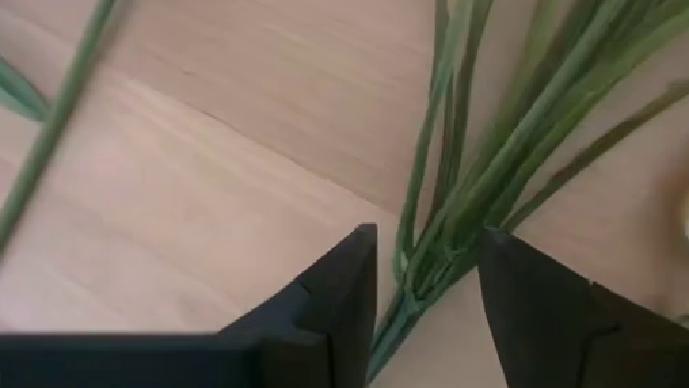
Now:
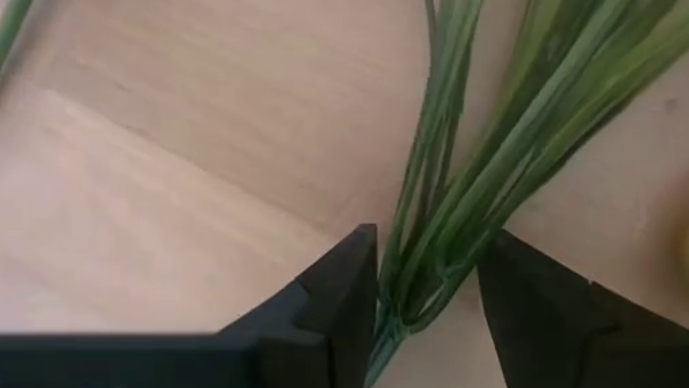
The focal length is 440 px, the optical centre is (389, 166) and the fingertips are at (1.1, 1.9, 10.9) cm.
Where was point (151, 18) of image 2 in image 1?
[213, 13]
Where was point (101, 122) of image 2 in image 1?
[173, 104]
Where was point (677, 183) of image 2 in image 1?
[673, 155]
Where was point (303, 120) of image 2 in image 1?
[341, 100]
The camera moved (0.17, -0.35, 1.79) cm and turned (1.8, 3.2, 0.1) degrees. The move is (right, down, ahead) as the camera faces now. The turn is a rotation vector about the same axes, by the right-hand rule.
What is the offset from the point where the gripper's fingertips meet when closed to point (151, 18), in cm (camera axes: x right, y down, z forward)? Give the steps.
Match in image 1: (213, 13)
Lens distortion: small
With the camera's turn undone = (213, 13) rotated by (-1.8, -3.2, -0.1) degrees = (186, 25)
Parallax in x = 186 - 151 = 35 px
Pixels from centre = 186 - 389 = -203 px
Depth = (focal length * move right - pixels from centre * move ahead) / parallax = (440 * 0.17 - (-203) * 1.79) / 35 = (74.8 - (-363.37)) / 35 = 438.17 / 35 = 12.5 cm
Right of the camera = (x - centre x) * depth / focal length = (151 - 389) * 12.5 / 440 = -6.8 cm
Down from the camera = (y - centre y) * depth / focal length = (18 - 166) * 12.5 / 440 = -4.2 cm
From the fingertips = (right, down, depth) - fingertips = (-6.8, -4.2, 12.5) - (1.1, 1.9, 10.9) = (-7.9, -6.1, 1.6) cm
Between the fingers? no
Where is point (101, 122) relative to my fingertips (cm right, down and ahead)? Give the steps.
Match in image 1: (173, 104)
Lens distortion: small
With the camera's turn undone = (173, 104) rotated by (-1.8, -3.2, -0.1) degrees = (142, 117)
Parallax in x = 142 - 101 = 41 px
Pixels from centre = 142 - 389 = -247 px
Depth = (focal length * move right - pixels from centre * move ahead) / parallax = (440 * 0.17 - (-247) * 1.79) / 41 = (74.8 - (-442.13)) / 41 = 516.93 / 41 = 12.6 cm
Right of the camera = (x - centre x) * depth / focal length = (101 - 389) * 12.6 / 440 = -8.2 cm
Down from the camera = (y - centre y) * depth / focal length = (122 - 166) * 12.6 / 440 = -1.3 cm
From the fingertips = (right, down, depth) - fingertips = (-8.2, -1.3, 12.6) - (1.1, 1.9, 10.9) = (-9.3, -3.2, 1.7) cm
Between the fingers? no
